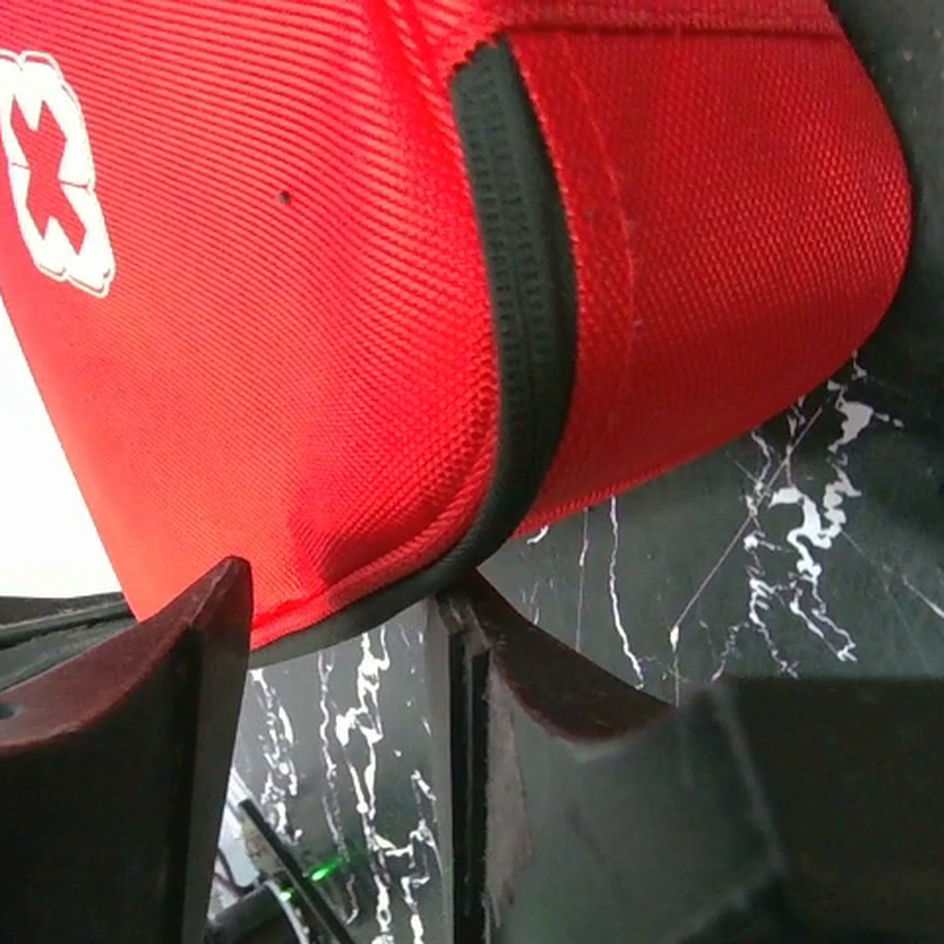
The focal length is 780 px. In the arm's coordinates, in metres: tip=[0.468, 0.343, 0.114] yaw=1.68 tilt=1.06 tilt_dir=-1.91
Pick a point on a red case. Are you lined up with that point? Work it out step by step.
Red case: at (376, 284)
Where the gripper would land, going straight down: (339, 566)
Gap right in the picture ≈ 0.015 m
Gap up in the picture ≈ 0.058 m
Picture right, in the arm's axes = (cos(yaw), sin(yaw)) = (cos(1.68), sin(1.68)) = (-0.109, 0.994)
Picture up, in the arm's axes = (-sin(yaw), cos(yaw)) = (-0.994, -0.109)
Move = gap right × picture right + gap up × picture up = 0.015 × (-0.109, 0.994) + 0.058 × (-0.994, -0.109) = (-0.059, 0.009) m
Goal = tip + move = (0.468, 0.343) + (-0.059, 0.009) = (0.409, 0.352) m
Length of the move = √((-0.059)² + 0.009²) = 0.060 m
Lined up (within 0.02 m)? 0.060 ≥ 0.02, so no
